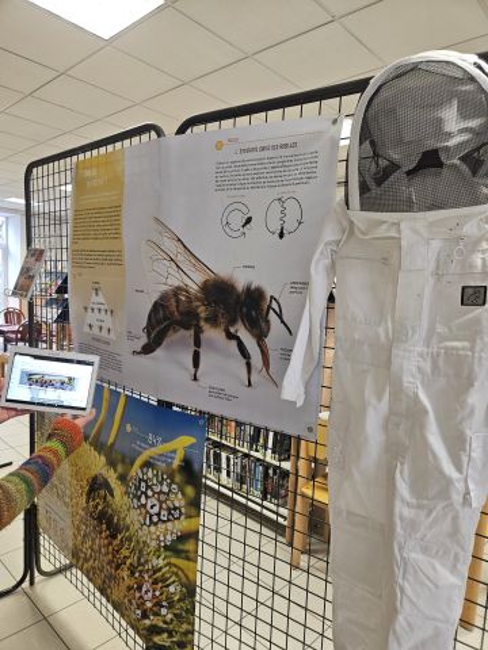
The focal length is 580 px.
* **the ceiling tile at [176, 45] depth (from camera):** 8.9 ft
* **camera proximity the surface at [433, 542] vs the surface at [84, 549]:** the surface at [433, 542]
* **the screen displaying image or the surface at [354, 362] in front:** the surface at [354, 362]
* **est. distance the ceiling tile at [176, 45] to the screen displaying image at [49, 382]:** 6.1 ft
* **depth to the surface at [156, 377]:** 5.0 ft
